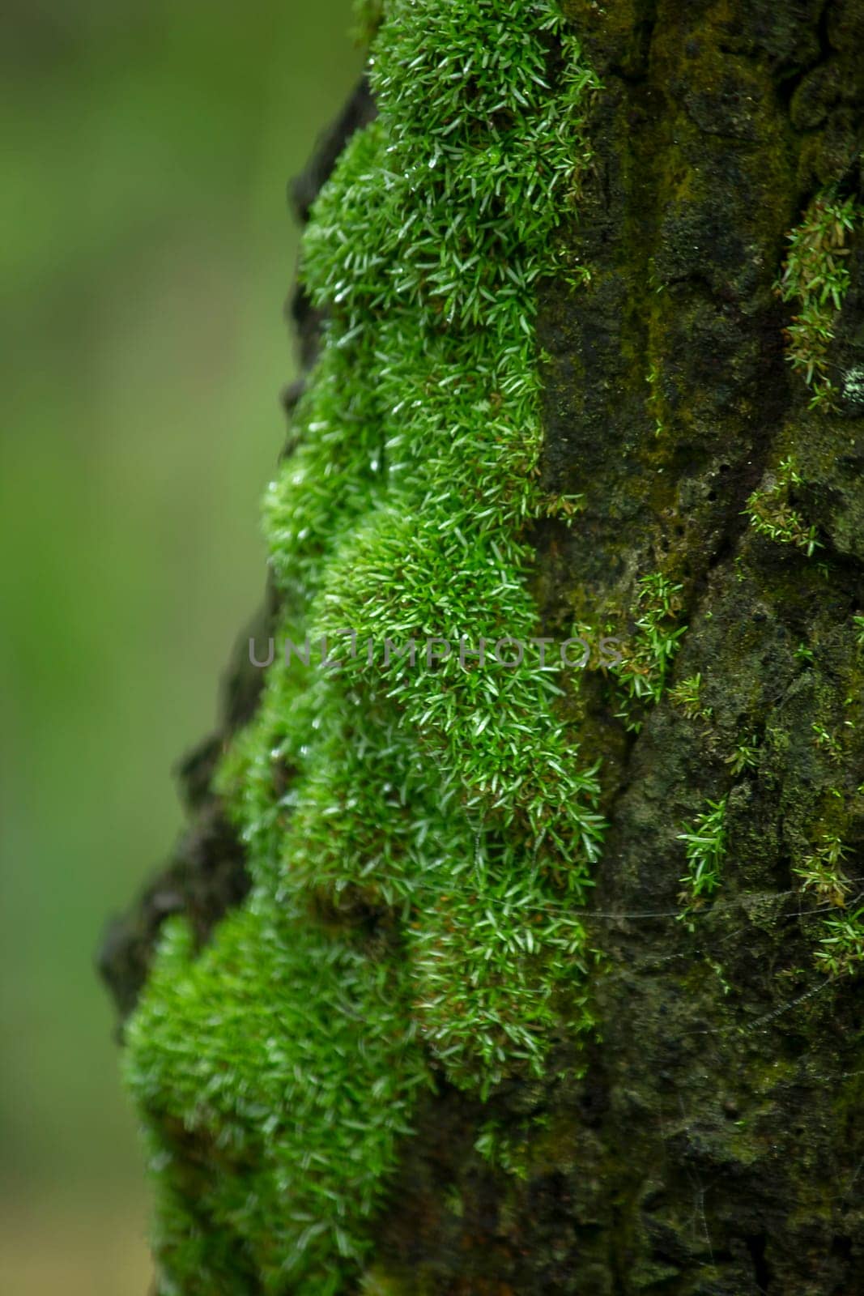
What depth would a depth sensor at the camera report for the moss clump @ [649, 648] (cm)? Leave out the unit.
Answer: 16
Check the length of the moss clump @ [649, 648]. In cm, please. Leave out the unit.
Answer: 2
